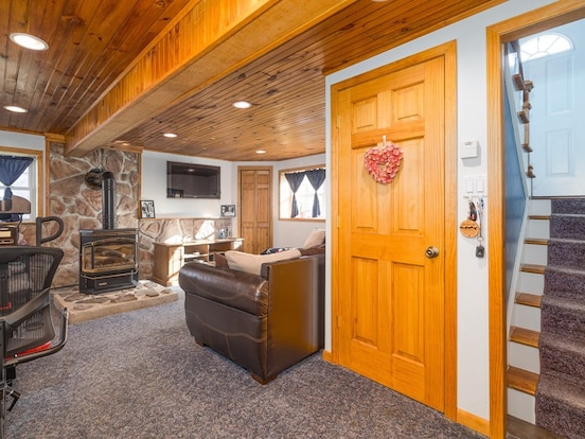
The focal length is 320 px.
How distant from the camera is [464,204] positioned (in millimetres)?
1880

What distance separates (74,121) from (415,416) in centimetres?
468

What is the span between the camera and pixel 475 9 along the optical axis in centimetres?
177

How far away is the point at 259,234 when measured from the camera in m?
6.72

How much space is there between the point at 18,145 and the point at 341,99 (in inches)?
181

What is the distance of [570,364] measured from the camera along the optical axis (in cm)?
187

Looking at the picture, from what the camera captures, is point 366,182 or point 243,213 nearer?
point 366,182

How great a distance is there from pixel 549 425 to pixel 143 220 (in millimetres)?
5444

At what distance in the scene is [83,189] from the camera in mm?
4776

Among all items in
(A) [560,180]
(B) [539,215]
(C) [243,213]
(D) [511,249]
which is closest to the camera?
(D) [511,249]

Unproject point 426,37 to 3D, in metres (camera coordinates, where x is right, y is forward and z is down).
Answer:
(0.82, 1.99, -1.11)

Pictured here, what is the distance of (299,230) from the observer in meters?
6.34

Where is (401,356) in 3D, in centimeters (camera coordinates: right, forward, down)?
(71, 214, 91)

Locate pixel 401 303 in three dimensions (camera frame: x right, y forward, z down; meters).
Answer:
(0.71, 2.14, 0.56)

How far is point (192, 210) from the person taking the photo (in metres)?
6.09

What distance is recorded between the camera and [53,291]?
4.33 meters

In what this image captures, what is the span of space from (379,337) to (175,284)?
3883 mm

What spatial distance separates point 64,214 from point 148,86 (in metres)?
3.50

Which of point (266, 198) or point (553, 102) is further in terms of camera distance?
point (266, 198)

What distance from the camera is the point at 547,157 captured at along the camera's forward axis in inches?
144

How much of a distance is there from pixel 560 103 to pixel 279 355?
13.0ft

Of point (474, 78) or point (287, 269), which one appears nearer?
point (474, 78)

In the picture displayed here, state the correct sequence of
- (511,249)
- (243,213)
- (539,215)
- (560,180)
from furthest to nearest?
(243,213)
(560,180)
(539,215)
(511,249)
